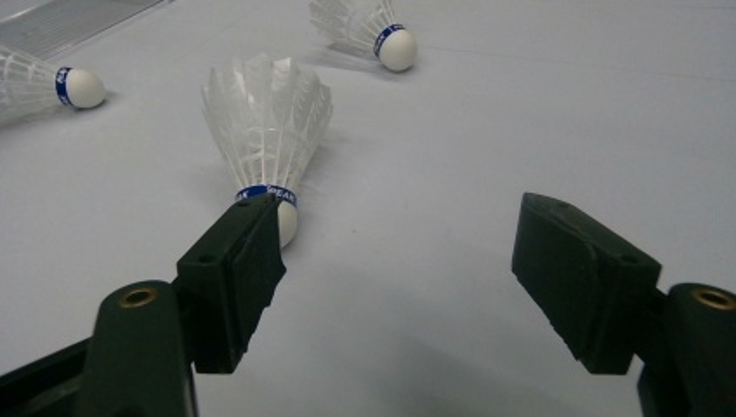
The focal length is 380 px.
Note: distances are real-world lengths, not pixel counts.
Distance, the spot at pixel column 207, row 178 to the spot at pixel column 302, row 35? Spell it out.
seventeen centimetres
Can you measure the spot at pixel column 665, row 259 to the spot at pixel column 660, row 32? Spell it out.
twenty centimetres
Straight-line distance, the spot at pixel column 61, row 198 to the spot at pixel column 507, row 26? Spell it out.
thirty-two centimetres
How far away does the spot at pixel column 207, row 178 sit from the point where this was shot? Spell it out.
twenty centimetres
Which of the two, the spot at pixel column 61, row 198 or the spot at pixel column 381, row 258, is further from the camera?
the spot at pixel column 61, row 198
